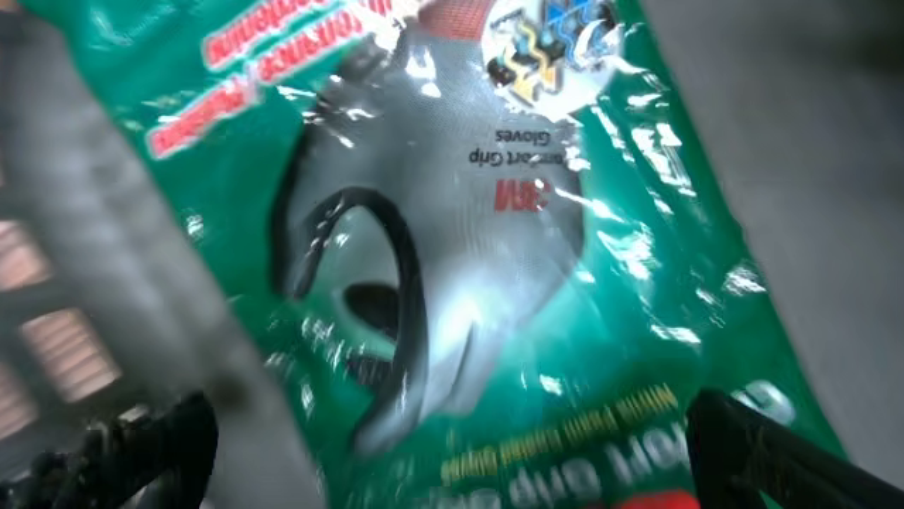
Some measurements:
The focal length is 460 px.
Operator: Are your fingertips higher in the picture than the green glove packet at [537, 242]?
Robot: no
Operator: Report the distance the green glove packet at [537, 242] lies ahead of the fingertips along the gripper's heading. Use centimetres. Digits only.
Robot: 3.3
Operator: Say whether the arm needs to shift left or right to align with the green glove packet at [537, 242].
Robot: right
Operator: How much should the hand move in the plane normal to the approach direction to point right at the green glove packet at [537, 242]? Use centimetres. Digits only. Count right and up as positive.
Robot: 2.1, 2.5
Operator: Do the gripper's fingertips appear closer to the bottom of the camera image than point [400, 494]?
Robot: no
